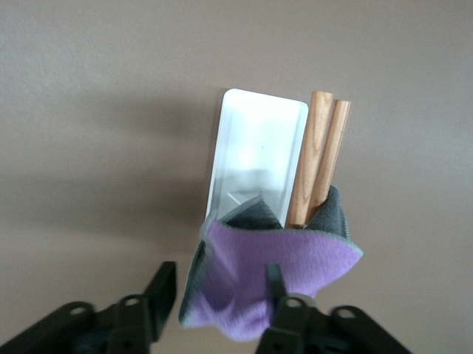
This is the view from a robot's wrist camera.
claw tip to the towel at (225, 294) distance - 0.7 cm
